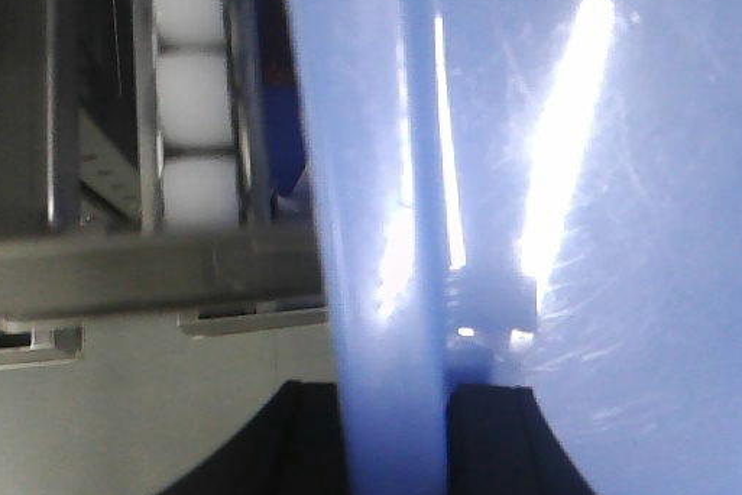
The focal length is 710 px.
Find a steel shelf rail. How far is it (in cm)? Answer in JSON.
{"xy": [120, 271], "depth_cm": 24.3}
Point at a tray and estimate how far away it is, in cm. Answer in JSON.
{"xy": [697, 256], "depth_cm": 15.0}
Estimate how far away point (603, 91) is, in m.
0.137
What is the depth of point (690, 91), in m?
0.142
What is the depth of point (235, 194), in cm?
25.5
